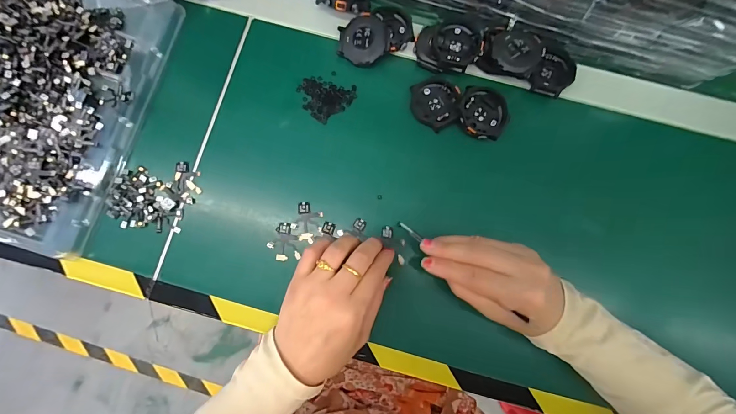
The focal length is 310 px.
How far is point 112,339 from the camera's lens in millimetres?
1017

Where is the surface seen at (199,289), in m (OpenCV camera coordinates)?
(-0.156, 0.077, 0.286)

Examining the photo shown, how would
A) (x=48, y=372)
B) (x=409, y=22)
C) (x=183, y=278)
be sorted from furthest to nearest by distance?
1. (x=48, y=372)
2. (x=409, y=22)
3. (x=183, y=278)

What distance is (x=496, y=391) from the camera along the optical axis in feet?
0.955

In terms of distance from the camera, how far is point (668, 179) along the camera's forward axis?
646 millimetres

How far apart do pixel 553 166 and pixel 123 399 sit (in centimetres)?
147.4

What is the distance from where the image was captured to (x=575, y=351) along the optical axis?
247mm

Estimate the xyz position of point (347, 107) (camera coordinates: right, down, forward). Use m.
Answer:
(-0.021, -0.102, 0.316)

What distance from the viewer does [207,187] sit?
30.2cm

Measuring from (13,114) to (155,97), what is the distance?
0.120 m

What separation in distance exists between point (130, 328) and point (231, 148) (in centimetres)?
104.2

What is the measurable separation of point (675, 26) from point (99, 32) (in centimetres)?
53.6

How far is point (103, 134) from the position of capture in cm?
28.9

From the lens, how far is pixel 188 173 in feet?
0.993

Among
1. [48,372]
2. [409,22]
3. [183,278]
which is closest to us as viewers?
[183,278]

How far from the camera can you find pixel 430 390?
404 mm

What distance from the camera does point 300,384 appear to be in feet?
0.778

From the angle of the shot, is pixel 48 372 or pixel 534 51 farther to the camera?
pixel 48 372

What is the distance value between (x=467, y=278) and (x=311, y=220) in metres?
0.151

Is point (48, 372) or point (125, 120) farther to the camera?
point (48, 372)

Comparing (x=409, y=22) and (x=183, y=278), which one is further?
(x=409, y=22)

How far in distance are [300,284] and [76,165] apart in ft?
0.794

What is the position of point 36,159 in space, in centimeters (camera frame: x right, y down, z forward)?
(-30.4, -4.4, 28.4)
